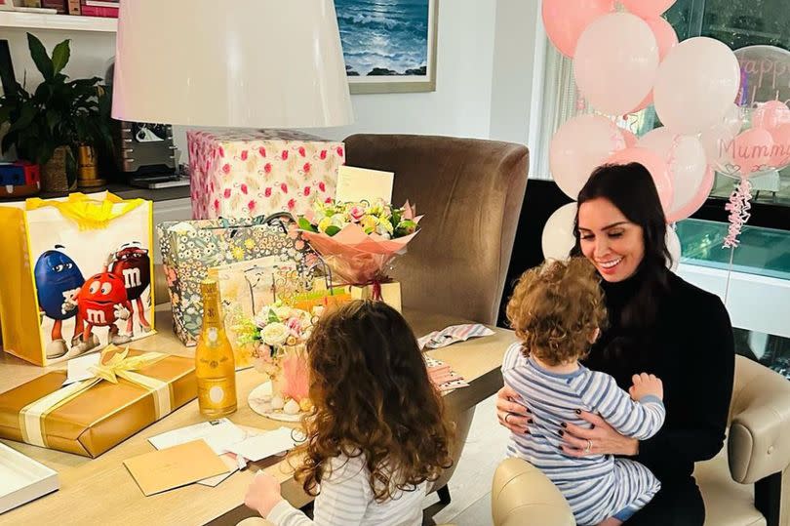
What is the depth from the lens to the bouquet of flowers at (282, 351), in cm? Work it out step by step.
Edges: (279, 301), (279, 414)
True size parallel to the image plane ≈ 21.1 cm
Size in pixels = 414 − 301 = 113 px
Focal length ≈ 740 px
Depth = focal length × true size / size in pixels = 740 × 21.1 / 113 = 138.2 cm
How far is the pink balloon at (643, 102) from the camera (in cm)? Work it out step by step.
Edges: (653, 90), (631, 113)
True size parallel to the image plane ≈ 10.7 cm
Size in pixels = √((653 − 631)² + (113 − 90)²) = 32 px
Depth = focal length × true size / size in pixels = 740 × 10.7 / 32 = 247.4 cm
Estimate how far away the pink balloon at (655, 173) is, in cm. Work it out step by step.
Edges: (608, 157), (669, 207)
True size parallel to the image plane ≈ 24.4 cm
Size in pixels = √((669 − 608)² + (207 − 157)²) = 79 px
Depth = focal length × true size / size in pixels = 740 × 24.4 / 79 = 228.6 cm
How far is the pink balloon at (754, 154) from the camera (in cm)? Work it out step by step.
Edges: (751, 127), (751, 173)
True size parallel to the image plane ≈ 18.0 cm
Size in pixels = 173 − 127 = 46 px
Depth = focal length × true size / size in pixels = 740 × 18.0 / 46 = 289.6 cm
